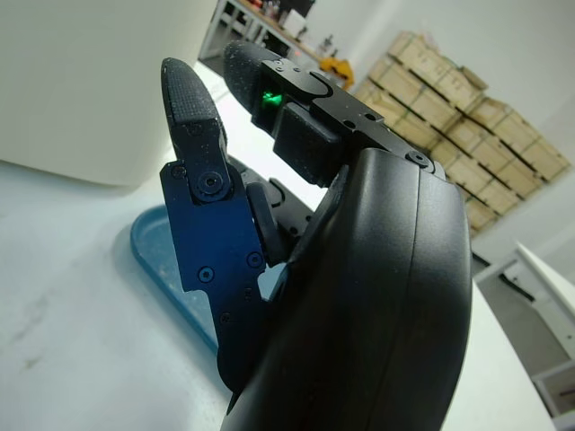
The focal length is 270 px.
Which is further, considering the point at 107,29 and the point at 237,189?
the point at 107,29

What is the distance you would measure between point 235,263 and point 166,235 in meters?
0.15

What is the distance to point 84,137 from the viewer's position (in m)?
0.17

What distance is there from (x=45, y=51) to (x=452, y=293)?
0.21 meters

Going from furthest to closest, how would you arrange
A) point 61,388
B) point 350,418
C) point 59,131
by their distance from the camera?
point 59,131
point 61,388
point 350,418

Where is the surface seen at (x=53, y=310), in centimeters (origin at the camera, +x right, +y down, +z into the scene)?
(-11.5, 5.1, 13.6)

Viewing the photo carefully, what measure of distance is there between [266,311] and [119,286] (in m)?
0.13

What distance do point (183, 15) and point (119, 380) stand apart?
193 millimetres

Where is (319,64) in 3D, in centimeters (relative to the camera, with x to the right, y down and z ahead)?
(54.4, -192.4, 353.1)

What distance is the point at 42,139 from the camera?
16.7cm

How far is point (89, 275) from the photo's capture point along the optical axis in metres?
0.16

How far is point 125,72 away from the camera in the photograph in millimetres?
158

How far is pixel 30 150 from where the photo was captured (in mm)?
168

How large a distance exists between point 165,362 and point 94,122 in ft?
0.50

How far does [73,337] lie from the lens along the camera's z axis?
0.436 ft

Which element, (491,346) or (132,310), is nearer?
(132,310)

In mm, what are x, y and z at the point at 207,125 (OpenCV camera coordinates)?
(-21, -25, 79)

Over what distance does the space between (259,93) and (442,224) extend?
76 millimetres

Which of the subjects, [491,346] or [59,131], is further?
[491,346]

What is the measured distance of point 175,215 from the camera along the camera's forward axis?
7.5cm

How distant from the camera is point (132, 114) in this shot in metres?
0.18

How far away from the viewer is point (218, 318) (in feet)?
0.24

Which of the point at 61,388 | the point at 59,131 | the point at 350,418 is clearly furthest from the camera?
the point at 59,131
